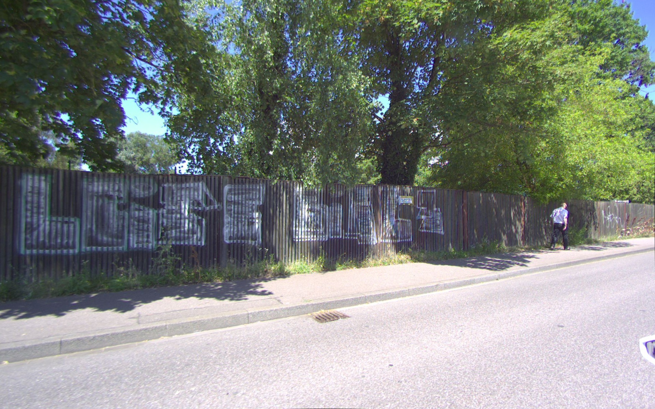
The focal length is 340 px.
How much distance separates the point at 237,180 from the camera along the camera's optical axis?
7.21 meters

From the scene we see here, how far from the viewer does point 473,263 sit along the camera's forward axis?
28.5 ft

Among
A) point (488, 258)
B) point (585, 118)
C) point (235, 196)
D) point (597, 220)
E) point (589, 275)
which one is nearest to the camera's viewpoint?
point (235, 196)

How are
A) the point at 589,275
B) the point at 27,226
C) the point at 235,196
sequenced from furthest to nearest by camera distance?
1. the point at 589,275
2. the point at 235,196
3. the point at 27,226

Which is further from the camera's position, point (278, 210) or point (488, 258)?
point (488, 258)

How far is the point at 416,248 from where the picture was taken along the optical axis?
9880 millimetres

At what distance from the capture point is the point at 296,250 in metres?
7.98

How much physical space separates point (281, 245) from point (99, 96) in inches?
172

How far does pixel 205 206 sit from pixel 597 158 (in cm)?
1318

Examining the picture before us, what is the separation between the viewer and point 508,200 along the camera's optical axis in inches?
517

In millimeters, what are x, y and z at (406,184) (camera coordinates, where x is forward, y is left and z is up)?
(9753, -2228, 623)

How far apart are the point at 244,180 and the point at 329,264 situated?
8.64 feet

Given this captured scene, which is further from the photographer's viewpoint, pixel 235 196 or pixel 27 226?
pixel 235 196

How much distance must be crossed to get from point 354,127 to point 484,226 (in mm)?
6972

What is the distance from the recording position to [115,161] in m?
7.56

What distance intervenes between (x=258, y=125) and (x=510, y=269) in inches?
269

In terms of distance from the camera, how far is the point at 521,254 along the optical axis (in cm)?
1043

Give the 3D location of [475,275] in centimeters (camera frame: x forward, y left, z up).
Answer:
(735, -319, -144)

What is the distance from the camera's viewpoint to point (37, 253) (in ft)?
18.3

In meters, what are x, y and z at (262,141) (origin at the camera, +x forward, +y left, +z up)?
(7.83, 1.57, 1.46)

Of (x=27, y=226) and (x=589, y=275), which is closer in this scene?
(x=27, y=226)

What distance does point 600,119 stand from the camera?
1418 cm

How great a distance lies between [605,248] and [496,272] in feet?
27.2
